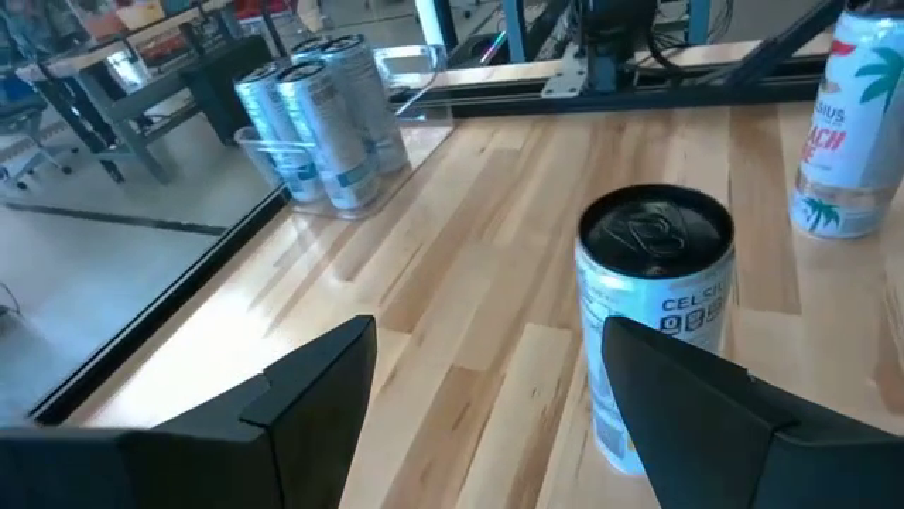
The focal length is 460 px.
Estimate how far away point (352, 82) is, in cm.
49.1
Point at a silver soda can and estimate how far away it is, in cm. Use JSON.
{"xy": [318, 113], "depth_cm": 45.7}
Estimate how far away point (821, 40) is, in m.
0.535
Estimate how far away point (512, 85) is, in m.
0.651
